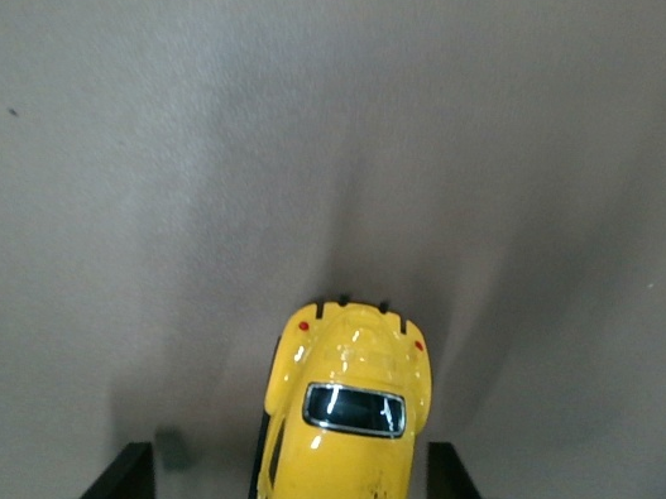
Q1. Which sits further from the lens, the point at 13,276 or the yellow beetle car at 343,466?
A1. The point at 13,276

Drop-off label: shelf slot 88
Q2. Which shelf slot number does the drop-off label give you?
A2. Slot 88

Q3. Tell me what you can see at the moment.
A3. A shiny yellow toy car sits on a plain grey surface at the bottom of the view, with a dark gripper finger on either side of it.

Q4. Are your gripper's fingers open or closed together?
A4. They are open, with a gap between them.

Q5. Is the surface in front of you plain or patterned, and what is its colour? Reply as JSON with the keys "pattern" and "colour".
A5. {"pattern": "plain", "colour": "grey"}

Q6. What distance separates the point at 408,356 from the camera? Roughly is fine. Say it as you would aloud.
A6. One hundred twenty-nine millimetres

